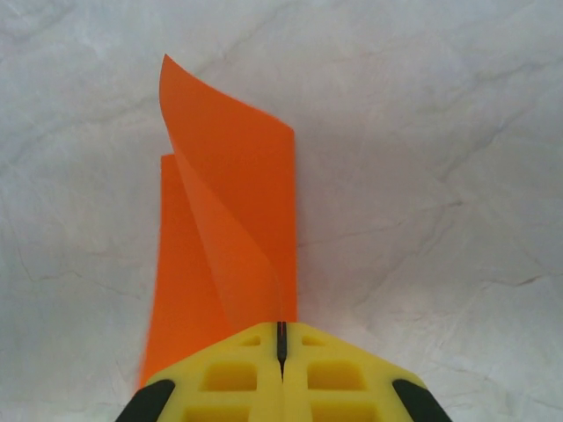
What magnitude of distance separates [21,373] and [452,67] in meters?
0.356

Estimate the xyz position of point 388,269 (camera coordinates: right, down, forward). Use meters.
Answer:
(0.065, 0.033, 0.202)

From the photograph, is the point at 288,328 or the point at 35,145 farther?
the point at 35,145

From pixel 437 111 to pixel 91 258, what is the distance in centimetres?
25.5

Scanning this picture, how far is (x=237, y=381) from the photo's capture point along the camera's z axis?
7.1cm

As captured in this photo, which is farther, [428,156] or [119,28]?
[119,28]

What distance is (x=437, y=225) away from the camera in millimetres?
201

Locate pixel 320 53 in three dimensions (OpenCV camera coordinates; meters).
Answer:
(0.030, -0.112, 0.241)

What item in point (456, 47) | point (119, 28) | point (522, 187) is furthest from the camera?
point (119, 28)

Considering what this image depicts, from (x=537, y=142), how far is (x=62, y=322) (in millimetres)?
326

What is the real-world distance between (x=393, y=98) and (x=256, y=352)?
0.653 ft

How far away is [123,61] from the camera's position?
27.8 centimetres

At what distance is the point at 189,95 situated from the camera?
0.256 metres

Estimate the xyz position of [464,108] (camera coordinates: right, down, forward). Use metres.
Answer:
(0.116, -0.064, 0.212)

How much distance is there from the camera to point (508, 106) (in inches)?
8.14

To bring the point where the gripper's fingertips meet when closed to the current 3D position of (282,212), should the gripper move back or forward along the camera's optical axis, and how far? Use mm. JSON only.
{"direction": "forward", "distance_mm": 127}

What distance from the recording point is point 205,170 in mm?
237

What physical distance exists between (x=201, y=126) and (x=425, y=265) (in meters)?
0.174

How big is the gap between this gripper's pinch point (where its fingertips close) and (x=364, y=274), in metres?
0.122

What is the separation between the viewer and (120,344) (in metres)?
0.227

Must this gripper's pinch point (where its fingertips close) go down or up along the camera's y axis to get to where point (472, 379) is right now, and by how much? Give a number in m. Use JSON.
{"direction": "down", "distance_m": 0.054}

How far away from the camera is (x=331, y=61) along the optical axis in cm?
23.8

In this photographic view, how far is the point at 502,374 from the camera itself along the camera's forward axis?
0.587 feet

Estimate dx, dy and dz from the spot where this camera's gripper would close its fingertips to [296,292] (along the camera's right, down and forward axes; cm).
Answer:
(1.0, 1.4, 11.7)

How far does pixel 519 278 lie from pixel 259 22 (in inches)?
9.48

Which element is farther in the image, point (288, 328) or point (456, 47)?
point (456, 47)

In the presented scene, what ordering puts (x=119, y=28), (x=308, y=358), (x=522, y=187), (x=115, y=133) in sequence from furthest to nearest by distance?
(x=119, y=28)
(x=115, y=133)
(x=522, y=187)
(x=308, y=358)
